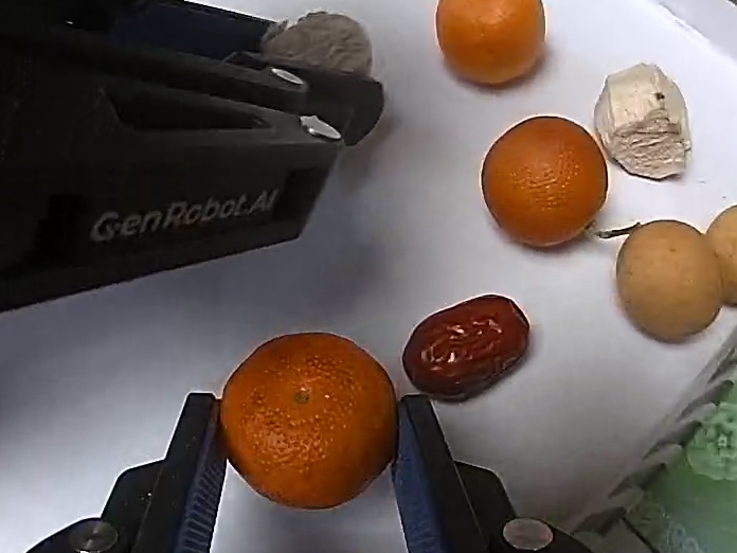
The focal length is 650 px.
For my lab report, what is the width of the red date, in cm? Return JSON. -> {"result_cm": 2.0}
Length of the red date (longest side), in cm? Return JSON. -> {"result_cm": 2.9}
